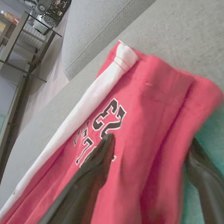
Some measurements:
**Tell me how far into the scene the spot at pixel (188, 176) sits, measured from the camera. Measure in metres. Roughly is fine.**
0.08 metres.

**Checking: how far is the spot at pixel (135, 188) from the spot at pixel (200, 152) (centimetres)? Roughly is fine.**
4 centimetres.

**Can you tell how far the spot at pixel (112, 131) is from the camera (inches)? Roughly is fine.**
5 inches.

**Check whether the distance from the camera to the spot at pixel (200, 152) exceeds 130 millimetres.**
No.

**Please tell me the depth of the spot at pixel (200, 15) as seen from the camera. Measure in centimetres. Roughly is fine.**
12 centimetres.

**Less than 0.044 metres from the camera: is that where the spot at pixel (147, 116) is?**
No.

